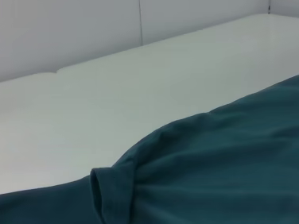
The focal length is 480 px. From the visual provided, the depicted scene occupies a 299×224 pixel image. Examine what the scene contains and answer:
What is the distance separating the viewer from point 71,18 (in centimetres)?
91.1

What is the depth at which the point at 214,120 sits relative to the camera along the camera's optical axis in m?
0.604

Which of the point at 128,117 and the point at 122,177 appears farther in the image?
the point at 128,117

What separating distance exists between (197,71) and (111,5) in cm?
25.0

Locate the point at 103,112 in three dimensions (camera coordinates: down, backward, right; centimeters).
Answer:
(0.1, -67.8, -6.5)

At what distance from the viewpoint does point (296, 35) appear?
0.997 meters

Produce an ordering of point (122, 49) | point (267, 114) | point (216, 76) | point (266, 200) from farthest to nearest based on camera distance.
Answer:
point (122, 49) → point (216, 76) → point (267, 114) → point (266, 200)

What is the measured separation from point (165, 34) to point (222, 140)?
550 mm

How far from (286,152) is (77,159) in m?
0.231

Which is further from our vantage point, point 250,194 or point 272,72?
point 272,72

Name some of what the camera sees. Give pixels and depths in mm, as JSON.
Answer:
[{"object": "blue shirt", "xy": [266, 178], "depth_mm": 472}]

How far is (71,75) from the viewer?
847mm

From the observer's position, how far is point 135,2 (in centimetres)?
98.9

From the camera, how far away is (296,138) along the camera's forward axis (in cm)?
55.3

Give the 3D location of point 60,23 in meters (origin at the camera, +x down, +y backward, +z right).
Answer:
(-0.166, -0.899, -0.166)

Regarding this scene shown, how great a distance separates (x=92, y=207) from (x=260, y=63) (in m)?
0.512

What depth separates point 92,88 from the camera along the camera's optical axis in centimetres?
77.6

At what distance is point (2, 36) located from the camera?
2.746 feet
